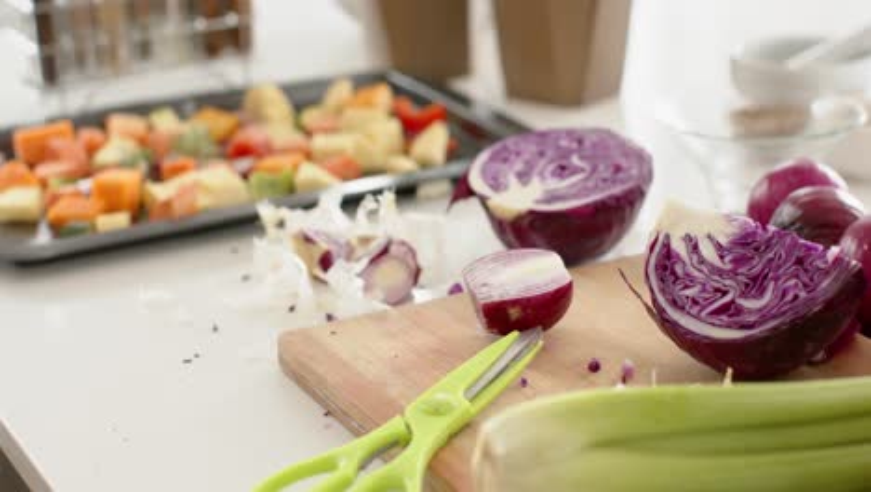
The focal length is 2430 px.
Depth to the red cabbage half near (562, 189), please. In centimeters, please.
~171.9 centimeters
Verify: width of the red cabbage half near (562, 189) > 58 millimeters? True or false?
True
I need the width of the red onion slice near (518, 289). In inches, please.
~2.7 inches
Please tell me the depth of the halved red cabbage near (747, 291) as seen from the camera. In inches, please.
~59.3 inches
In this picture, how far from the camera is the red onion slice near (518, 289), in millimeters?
~1587 millimeters
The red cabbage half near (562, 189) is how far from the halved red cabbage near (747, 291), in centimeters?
~24.6 centimeters
